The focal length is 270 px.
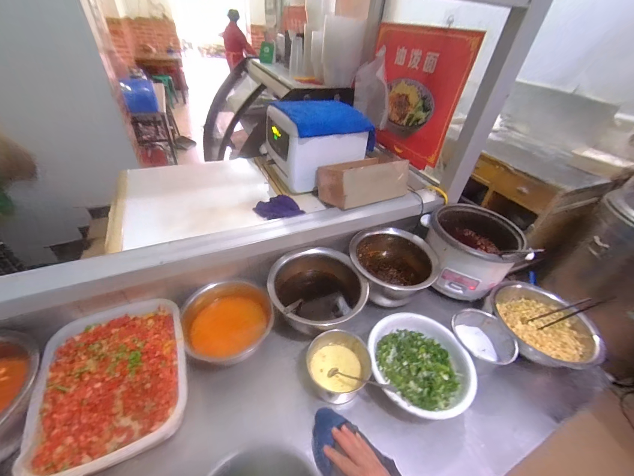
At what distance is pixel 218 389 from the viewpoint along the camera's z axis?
0.678 metres

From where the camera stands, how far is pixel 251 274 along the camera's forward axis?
78.7 cm

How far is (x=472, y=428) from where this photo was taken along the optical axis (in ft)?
2.015

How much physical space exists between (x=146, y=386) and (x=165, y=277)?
9.68 inches

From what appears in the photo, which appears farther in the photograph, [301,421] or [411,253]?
[411,253]

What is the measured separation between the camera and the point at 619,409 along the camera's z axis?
168.3 cm

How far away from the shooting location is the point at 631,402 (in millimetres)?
1723

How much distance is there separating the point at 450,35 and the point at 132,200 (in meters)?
1.088

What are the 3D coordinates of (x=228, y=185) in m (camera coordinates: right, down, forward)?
(-0.319, -0.189, 0.973)

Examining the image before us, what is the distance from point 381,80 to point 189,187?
87.0 centimetres

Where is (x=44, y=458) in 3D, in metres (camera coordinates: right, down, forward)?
(-0.469, 0.379, 0.463)

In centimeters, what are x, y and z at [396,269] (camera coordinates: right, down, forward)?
(26.7, 10.6, 90.2)

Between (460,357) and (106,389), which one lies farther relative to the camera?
(460,357)

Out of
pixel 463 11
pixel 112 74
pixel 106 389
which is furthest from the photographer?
pixel 112 74

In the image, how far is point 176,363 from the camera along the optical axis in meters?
0.573

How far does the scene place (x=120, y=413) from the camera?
1.904ft

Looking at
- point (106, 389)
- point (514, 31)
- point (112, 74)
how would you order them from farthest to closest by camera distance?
point (112, 74) > point (514, 31) > point (106, 389)

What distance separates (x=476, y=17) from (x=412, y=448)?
1.086 metres

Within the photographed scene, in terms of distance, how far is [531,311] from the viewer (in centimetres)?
85.9

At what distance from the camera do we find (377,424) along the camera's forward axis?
61.6 centimetres

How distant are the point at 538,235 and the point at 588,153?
71.4 cm

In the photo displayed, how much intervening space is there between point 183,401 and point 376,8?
1.418 meters

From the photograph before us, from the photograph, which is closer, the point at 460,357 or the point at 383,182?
the point at 460,357
